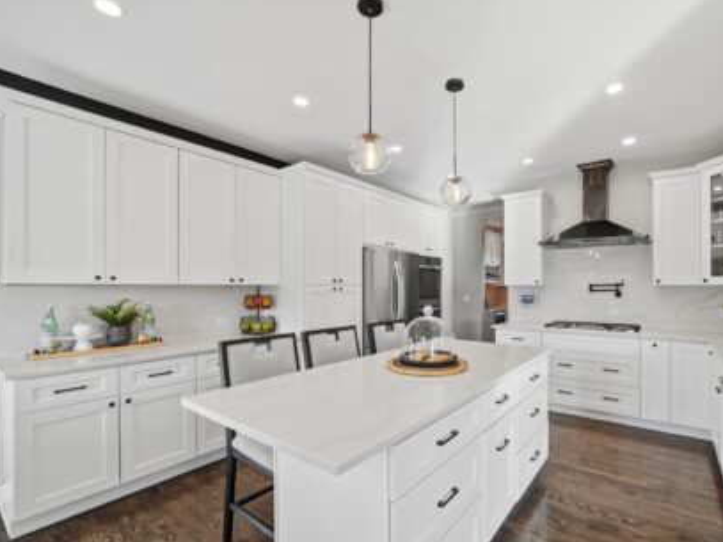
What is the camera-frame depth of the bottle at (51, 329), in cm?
219.0
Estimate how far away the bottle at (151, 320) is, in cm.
264.5
